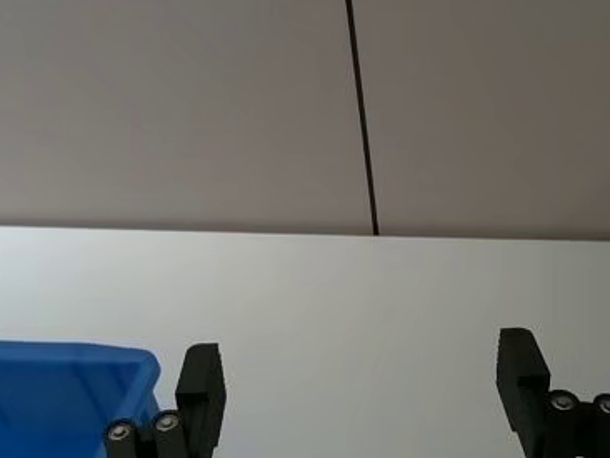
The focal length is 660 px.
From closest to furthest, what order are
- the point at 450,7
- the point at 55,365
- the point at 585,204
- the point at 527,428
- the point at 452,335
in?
the point at 527,428 < the point at 55,365 < the point at 450,7 < the point at 452,335 < the point at 585,204

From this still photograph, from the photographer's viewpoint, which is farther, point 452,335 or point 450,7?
point 452,335

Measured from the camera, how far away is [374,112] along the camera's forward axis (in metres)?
0.483

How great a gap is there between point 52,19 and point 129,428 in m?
0.439

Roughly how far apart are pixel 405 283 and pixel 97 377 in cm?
22.6

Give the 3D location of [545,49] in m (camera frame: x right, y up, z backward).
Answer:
(0.160, 0.120, -0.421)

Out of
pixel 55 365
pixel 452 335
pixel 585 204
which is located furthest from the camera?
pixel 585 204

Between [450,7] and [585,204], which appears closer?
[450,7]

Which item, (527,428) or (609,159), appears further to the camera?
(609,159)

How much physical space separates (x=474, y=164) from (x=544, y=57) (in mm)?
97

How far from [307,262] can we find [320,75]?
0.151 meters

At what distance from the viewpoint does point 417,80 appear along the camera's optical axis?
45.9 centimetres

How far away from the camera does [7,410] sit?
16.95 inches

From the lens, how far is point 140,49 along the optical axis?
1.638 feet

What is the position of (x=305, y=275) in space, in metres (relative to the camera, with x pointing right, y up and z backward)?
(0.001, -0.036, -0.522)

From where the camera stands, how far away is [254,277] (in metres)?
0.531

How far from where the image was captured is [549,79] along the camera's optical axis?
433 millimetres

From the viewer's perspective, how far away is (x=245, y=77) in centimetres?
49.2

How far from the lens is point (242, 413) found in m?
0.429

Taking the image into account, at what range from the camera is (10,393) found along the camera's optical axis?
0.419 meters

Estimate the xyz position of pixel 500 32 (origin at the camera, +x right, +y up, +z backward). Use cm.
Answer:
(13.0, 13.0, -42.2)

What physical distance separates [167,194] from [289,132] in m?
0.137

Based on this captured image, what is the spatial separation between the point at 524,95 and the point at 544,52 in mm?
34
